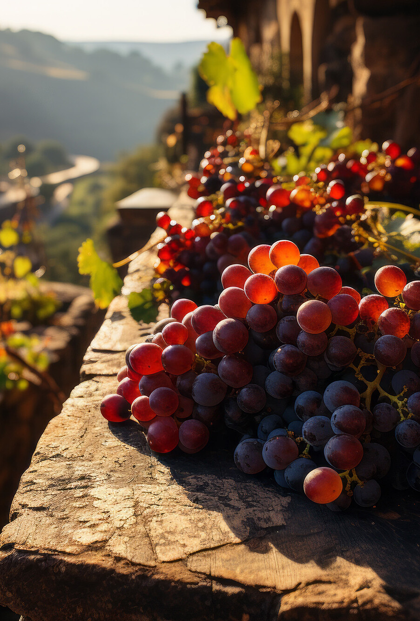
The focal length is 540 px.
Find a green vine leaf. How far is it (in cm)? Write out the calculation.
Position in the image: (230, 78)
Edges: (213, 41), (242, 113)
Apparent span = √((242 − 213)² + (113 − 41)²) = 78 px
Physical span ≈ 8.0 cm
Distance from the camera = focal length × physical span ÷ apparent span = 540 × 8.0 ÷ 78 = 55.4 cm
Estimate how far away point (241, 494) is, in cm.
30.6
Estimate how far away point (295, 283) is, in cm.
30.9
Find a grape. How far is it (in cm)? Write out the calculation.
Position in the image: (322, 485)
Edges: (303, 486), (342, 485)
Apparent span = √((342 − 303)² + (486 − 485)²) = 39 px
Physical span ≈ 2.0 cm
Distance from the camera = focal length × physical span ÷ apparent span = 540 × 2.0 ÷ 39 = 27.7 cm
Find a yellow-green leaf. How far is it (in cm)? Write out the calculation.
Position in the image: (98, 274)
Edges: (83, 242), (111, 301)
Apparent span = √((111 − 83)² + (301 − 242)²) = 65 px
Physical span ≈ 5.7 cm
Distance from the camera = focal length × physical span ÷ apparent span = 540 × 5.7 ÷ 65 = 47.4 cm
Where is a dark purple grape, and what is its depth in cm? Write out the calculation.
Position in the image: (249, 456)
Edges: (248, 440), (251, 474)
Apparent span = √((251 − 248)² + (474 − 440)²) = 34 px
Physical span ≈ 2.0 cm
Distance from the camera = focal length × physical span ÷ apparent span = 540 × 2.0 ÷ 34 = 31.8 cm
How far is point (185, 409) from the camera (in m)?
0.338
